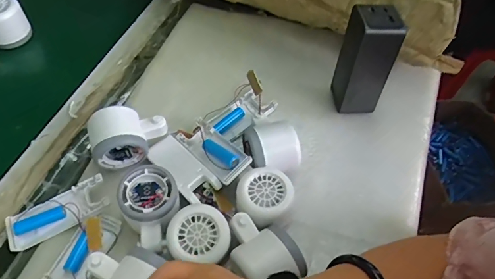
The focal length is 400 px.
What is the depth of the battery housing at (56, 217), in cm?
41.3
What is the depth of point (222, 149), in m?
0.44
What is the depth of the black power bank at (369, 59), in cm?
46.7
